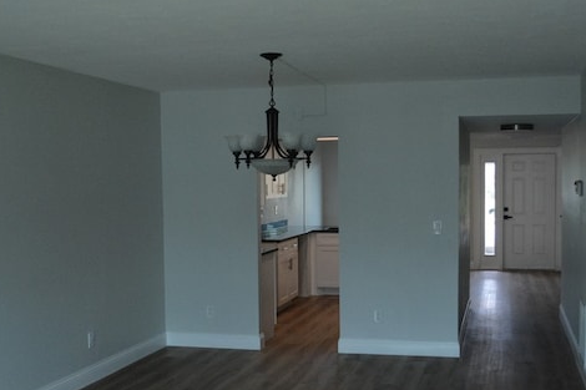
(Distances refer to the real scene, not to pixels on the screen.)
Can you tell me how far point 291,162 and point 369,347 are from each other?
215 centimetres

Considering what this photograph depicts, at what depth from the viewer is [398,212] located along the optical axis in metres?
6.13

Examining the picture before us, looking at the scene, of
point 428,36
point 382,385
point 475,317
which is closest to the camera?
point 428,36

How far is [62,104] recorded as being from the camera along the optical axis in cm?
510

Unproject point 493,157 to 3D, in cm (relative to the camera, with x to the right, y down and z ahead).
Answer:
(339, -63, 1209)

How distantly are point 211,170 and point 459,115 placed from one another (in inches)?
88.2

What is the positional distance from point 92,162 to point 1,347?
158 centimetres

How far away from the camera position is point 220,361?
238 inches

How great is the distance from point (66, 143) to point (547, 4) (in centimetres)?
337

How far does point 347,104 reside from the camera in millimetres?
6216

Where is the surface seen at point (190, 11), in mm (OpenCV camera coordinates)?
(-487, -868, 3440)

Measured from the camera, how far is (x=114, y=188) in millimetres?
5748

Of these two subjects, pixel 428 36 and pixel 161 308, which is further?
pixel 161 308

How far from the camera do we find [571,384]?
5.21m

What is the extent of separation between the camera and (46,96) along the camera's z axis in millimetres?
4923

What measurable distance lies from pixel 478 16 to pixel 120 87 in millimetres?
3283

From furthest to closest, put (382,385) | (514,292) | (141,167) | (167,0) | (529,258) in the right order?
(529,258) → (514,292) → (141,167) → (382,385) → (167,0)

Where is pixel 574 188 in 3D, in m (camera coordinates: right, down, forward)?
(2.49, -0.06, 6.28)

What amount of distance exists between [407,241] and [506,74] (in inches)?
63.0

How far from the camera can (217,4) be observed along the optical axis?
3310mm

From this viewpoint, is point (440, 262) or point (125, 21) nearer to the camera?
point (125, 21)

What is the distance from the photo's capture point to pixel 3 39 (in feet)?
13.3

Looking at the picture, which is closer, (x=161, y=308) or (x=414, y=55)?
(x=414, y=55)
